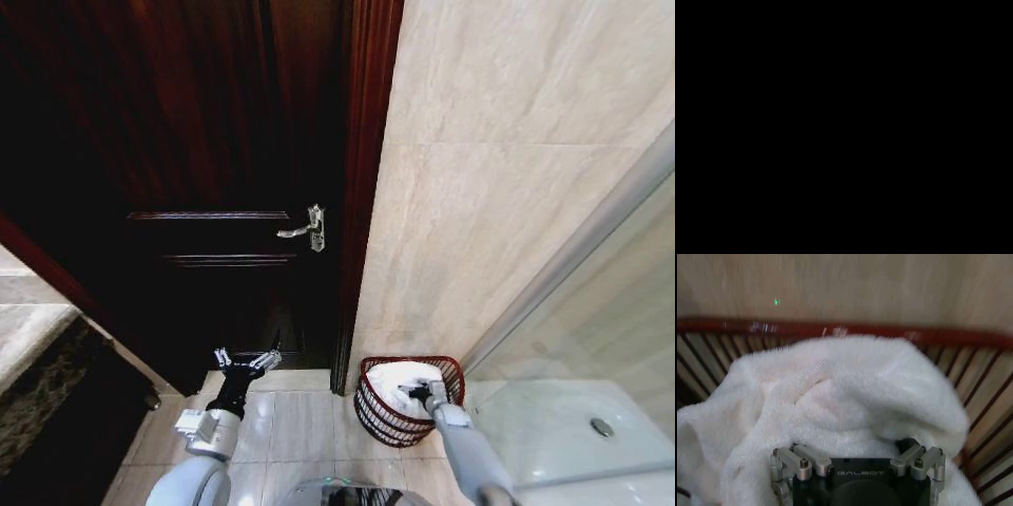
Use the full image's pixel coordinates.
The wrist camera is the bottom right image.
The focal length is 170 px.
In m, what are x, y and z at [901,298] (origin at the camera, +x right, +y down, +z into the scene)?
(0.056, -0.065, 0.173)

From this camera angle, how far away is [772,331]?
186mm

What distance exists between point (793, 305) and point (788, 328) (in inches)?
0.73

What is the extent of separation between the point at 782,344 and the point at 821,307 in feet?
0.17

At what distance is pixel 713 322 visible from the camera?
7.27 inches

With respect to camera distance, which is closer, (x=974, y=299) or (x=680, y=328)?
(x=974, y=299)

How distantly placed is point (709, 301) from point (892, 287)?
191 millimetres

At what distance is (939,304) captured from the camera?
16.7 centimetres

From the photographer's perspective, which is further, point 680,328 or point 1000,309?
point 680,328

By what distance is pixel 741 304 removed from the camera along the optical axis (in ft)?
0.58

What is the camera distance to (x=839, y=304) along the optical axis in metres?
0.18

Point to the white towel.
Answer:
[834, 405]

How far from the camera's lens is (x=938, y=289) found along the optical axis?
0.545ft

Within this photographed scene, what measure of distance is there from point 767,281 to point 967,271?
197mm

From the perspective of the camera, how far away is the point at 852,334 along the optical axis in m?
0.17

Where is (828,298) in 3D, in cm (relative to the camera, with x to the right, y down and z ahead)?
(-1.9, -6.6, 17.8)

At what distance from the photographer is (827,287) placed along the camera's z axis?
176 mm
